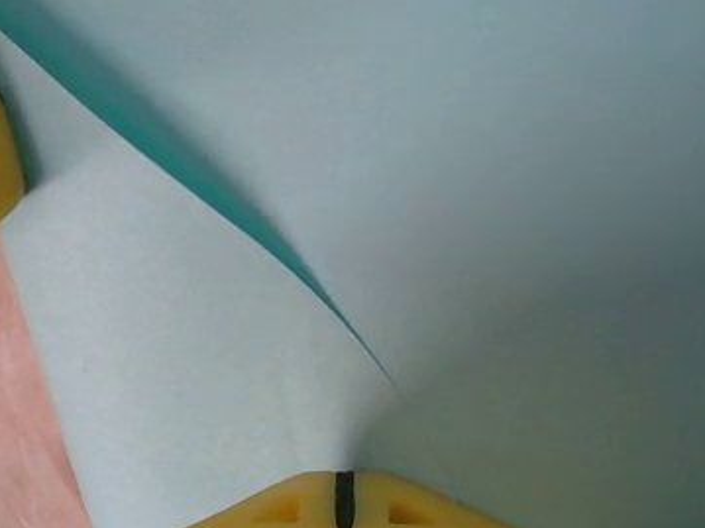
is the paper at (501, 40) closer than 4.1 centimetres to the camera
No
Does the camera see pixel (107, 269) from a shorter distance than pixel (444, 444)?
No
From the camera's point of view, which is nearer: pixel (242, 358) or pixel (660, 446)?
Pixel (660, 446)
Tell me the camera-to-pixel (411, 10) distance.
7.1 centimetres
